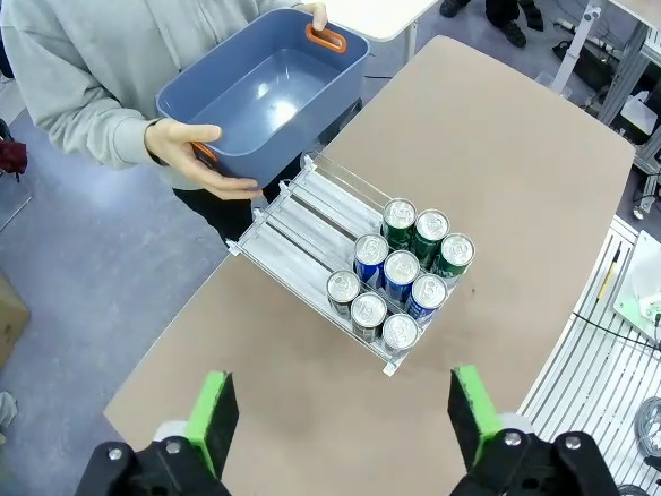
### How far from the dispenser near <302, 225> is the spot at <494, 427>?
Roughly 679 mm.

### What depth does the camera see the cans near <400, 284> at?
Looks like 573 mm.

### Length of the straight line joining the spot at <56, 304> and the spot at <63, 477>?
Estimated: 855 mm.

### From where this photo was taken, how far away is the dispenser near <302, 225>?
It's about 766 mm away.

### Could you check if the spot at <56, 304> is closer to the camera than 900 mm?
no

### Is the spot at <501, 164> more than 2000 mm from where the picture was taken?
no

